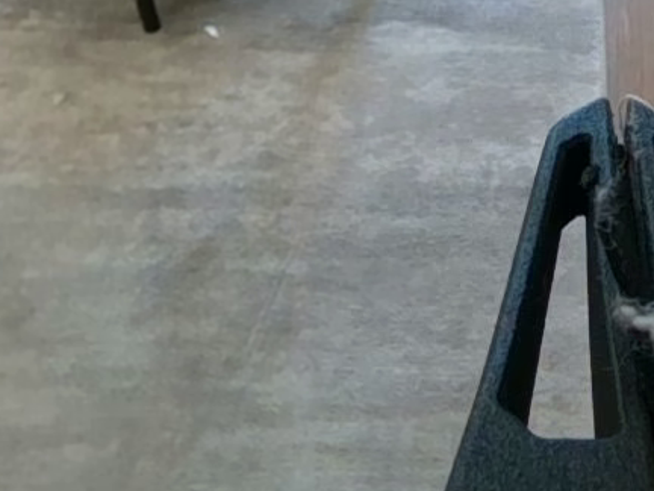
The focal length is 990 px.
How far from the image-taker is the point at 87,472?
129.1 cm

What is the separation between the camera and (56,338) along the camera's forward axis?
140.1cm

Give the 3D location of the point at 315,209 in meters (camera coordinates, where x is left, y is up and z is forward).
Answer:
(0.010, 0.053, 1.444)

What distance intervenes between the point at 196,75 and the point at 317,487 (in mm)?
720

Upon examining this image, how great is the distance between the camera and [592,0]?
159.0cm

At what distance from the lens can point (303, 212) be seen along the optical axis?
1.444 metres

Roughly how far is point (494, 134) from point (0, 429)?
76.7 cm

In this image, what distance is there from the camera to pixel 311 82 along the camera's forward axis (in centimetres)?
158.3

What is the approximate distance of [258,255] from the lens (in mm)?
1418

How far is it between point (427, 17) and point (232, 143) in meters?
0.386

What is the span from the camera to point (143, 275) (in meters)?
1.432

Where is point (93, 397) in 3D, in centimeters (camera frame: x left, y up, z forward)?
(28.4, -18.9, 134.3)

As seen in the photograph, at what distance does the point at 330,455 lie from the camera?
4.068ft

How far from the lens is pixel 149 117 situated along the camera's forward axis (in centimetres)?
159.5

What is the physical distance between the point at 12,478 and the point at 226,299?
328 millimetres

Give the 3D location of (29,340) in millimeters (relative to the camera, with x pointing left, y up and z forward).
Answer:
(378, -120, 1408)
